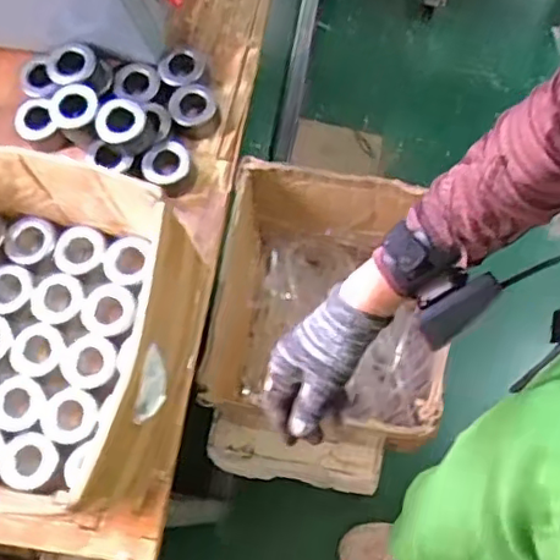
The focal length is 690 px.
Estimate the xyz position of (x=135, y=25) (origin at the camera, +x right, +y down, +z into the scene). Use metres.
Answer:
(-0.172, -0.307, 0.877)

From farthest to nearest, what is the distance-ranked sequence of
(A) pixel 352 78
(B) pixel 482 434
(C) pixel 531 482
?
1. (A) pixel 352 78
2. (B) pixel 482 434
3. (C) pixel 531 482

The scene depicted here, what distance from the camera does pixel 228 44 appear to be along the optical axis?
0.971 m

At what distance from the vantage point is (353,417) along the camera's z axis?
1057 millimetres

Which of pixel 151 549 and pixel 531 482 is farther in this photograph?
pixel 151 549

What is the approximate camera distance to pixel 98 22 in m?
0.892

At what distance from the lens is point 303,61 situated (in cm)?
165.2

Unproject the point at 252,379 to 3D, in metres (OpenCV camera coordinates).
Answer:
(-0.041, 0.159, 1.098)

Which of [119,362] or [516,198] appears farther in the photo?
[119,362]

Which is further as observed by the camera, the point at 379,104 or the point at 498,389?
the point at 379,104

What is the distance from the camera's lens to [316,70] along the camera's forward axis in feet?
5.346

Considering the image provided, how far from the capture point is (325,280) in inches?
42.83

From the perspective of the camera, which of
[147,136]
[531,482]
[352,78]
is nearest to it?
[531,482]

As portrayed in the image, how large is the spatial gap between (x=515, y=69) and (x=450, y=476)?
47.79 inches

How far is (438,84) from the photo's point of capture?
5.337 feet

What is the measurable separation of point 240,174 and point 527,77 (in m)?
1.030

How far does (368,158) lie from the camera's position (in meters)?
1.497

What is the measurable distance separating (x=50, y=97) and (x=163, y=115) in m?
0.145

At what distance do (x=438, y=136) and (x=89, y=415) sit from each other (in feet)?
3.792

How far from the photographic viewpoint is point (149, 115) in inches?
35.42

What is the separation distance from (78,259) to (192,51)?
0.318m

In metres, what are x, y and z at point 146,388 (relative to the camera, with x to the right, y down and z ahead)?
(-0.130, 0.108, 0.692)

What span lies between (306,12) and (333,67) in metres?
0.133
